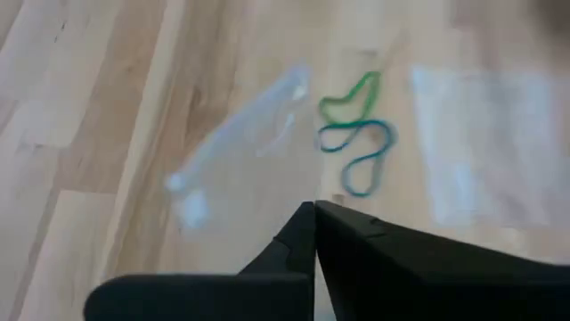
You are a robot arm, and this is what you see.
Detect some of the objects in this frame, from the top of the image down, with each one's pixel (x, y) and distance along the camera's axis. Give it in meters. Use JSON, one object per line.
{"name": "green rubber band", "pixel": [325, 102], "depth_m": 0.279}
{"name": "clear plastic bag", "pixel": [494, 149], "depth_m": 0.283}
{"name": "clear plastic bag", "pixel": [244, 183], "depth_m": 0.248}

